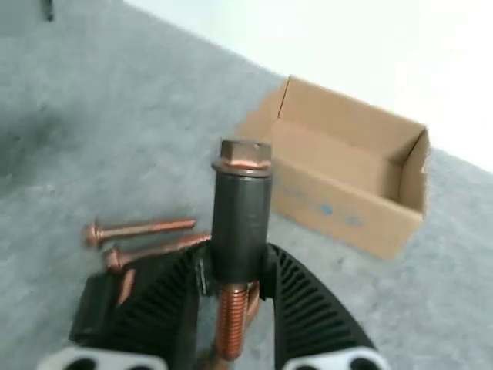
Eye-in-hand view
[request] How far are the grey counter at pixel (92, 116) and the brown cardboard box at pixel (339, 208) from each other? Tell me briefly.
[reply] Looks like 0.244 meters.
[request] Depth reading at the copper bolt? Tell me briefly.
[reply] Roughly 0.102 meters from the viewpoint.
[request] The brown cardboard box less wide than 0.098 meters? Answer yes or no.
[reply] no
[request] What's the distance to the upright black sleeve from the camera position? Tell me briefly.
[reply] 0.105 meters.
